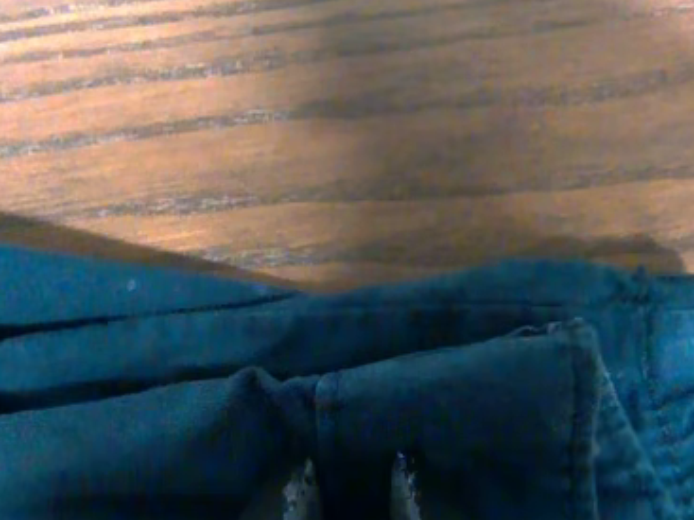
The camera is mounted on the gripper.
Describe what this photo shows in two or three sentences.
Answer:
A folded blue garment with visible seams lies along the lower part of the view, on a brown surface with a wood-grain pattern. The tips of what look like two gripper fingers show at the bottom edge, over the cloth. The picture is somewhat blurry, with shadows falling across the surface.
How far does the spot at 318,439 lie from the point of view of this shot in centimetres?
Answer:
Estimated at 10.1 centimetres.
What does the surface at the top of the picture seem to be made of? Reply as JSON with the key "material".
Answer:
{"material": "wood or a wood-look finish"}
